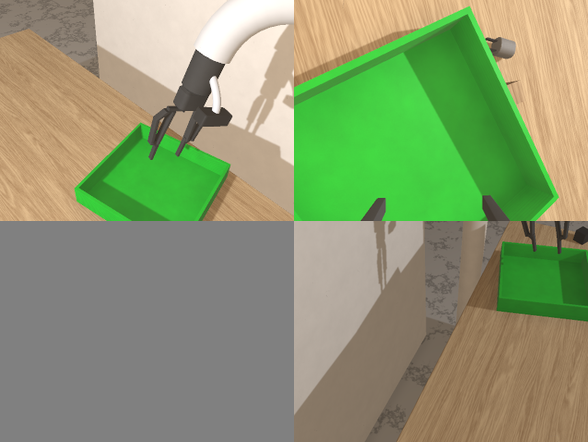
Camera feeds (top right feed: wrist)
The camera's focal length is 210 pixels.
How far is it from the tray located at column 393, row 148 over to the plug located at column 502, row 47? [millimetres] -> About 180 mm
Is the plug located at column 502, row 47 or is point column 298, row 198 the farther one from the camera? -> The plug located at column 502, row 47
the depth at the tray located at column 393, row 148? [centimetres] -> About 22.9 cm
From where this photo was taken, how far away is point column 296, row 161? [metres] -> About 0.195 m
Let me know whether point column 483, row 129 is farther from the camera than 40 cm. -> No
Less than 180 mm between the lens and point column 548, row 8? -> No
